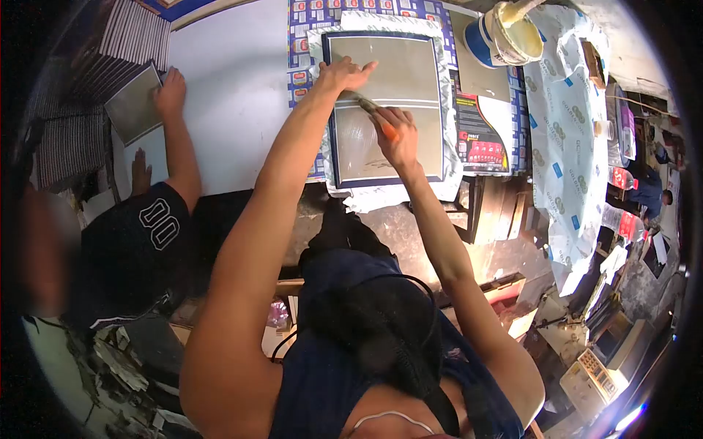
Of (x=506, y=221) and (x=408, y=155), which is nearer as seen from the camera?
(x=408, y=155)

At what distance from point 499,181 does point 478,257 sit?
3.651ft

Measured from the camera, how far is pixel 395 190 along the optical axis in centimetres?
63.0

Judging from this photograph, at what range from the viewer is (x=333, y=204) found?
3.998 ft

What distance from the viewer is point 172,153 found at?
37.5 cm

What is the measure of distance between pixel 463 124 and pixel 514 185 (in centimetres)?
48.6

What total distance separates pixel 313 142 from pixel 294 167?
0.201 ft

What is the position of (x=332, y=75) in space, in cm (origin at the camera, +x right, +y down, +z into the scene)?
(-3.3, -25.5, 34.1)

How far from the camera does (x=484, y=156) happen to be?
0.586 meters

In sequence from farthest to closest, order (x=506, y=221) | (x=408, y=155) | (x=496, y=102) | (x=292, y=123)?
(x=506, y=221)
(x=496, y=102)
(x=408, y=155)
(x=292, y=123)

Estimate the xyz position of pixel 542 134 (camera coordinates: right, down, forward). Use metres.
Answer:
(0.627, -0.275, 0.493)

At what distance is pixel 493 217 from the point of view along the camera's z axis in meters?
0.838

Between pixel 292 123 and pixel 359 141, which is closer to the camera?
pixel 292 123

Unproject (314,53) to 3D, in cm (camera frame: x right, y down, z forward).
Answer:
(-9.6, -42.9, 45.9)

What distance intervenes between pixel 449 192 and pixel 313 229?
104.0 cm

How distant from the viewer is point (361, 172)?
22.36 inches

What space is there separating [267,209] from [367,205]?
435 mm

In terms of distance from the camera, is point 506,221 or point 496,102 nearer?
point 496,102

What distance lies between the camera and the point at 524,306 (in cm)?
160.3

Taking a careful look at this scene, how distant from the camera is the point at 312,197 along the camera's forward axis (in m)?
1.408

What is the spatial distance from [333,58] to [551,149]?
72.0 centimetres

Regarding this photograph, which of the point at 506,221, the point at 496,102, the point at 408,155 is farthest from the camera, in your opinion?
the point at 506,221

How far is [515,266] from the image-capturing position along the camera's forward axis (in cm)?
178.6
